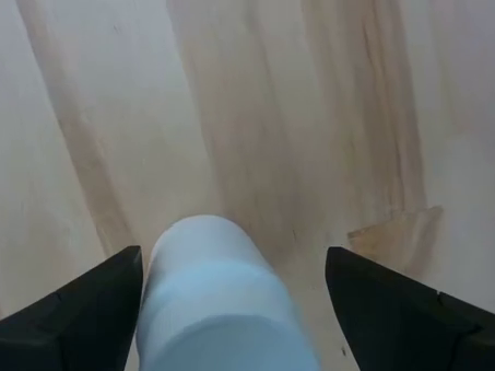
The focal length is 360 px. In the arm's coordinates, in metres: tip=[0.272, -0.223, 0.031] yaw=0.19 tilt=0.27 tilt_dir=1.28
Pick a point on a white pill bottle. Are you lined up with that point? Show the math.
White pill bottle: pixel (223, 306)
Where the gripper would land: (236, 262)
Error right in the image ≈ -0.012 m
Error up in the image ≈ 0.005 m (measured in the arm's xy plane; from this camera angle, the point appears below the landing spot)
Image right, in the arm's axes = (cos(yaw), sin(yaw)) = (cos(0.19), sin(0.19)) = (0.982, 0.189)
Image up, in the arm's axes = (-sin(yaw), cos(yaw)) = (-0.189, 0.982)
Move = error right × image right + error up × image up = -0.012 × (0.982, 0.189) + 0.005 × (-0.189, 0.982) = (-0.013, 0.003) m
Goal = tip + move = (0.272, -0.223) + (-0.013, 0.003) = (0.259, -0.220) m
Distance to move = √((-0.013)² + 0.003²) = 0.013 m
Lined up (within 0.02 m)? 0.013 < 0.02, so yes
